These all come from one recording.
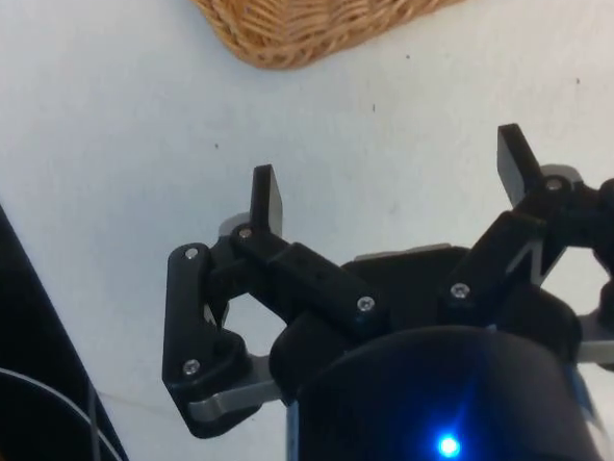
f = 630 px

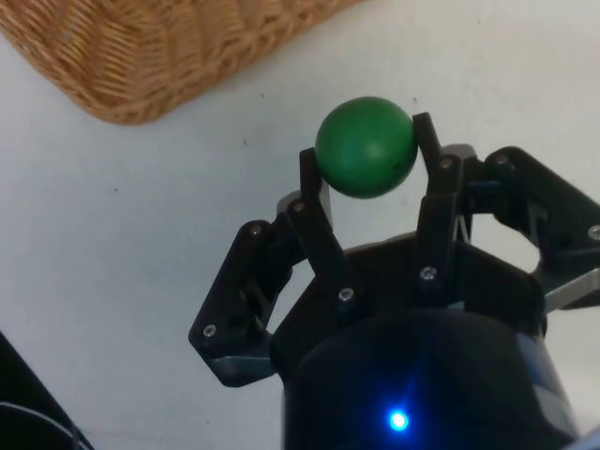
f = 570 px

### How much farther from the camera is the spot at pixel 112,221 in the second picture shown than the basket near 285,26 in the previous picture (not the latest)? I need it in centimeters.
12.7 cm

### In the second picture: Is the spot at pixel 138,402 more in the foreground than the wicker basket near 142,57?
nope

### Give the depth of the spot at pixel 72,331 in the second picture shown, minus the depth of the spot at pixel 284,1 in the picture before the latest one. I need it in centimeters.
21.0 cm

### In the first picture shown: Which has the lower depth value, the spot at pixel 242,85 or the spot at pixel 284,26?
the spot at pixel 284,26

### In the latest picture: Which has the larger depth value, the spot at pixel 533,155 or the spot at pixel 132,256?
the spot at pixel 132,256

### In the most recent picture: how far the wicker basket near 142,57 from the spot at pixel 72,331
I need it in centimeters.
about 31.7 cm

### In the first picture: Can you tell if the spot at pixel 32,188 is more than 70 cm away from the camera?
nope

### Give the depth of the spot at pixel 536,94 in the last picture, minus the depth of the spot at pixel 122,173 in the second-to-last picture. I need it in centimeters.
-7.7 cm

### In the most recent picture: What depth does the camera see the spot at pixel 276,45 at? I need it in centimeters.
about 32.2 cm

